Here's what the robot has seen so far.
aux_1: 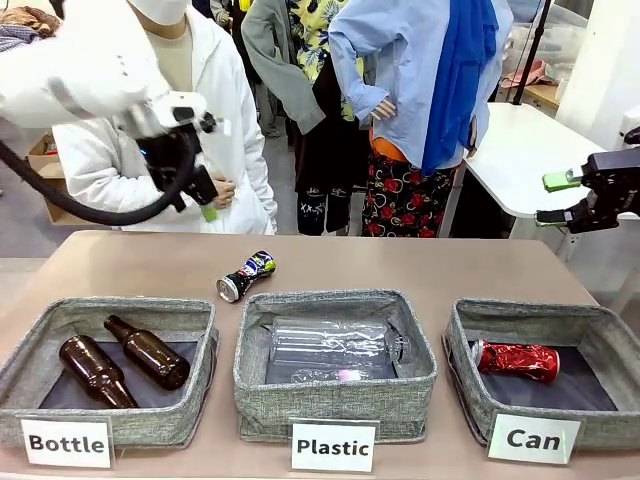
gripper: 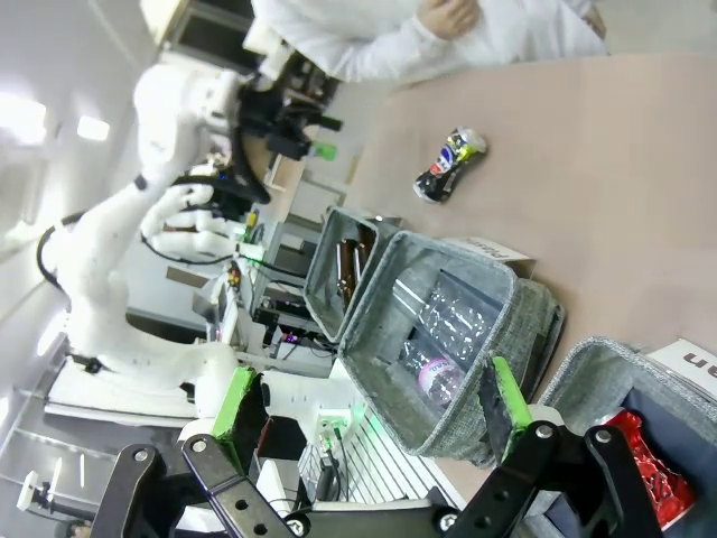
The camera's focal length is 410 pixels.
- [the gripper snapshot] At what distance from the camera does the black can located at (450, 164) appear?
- Somewhere near 609 millimeters.
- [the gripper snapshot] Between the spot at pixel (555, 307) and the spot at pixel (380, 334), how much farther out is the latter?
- Around 242 millimeters, I think.
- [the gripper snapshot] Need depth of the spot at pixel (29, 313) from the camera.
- It's 2776 millimeters away.
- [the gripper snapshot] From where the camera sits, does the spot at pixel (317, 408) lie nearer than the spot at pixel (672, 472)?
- no
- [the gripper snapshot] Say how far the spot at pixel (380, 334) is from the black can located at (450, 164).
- Close to 291 millimeters.
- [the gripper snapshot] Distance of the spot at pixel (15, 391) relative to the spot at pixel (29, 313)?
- roughly 733 millimeters
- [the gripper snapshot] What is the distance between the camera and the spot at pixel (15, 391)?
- 2586 millimeters, roughly.
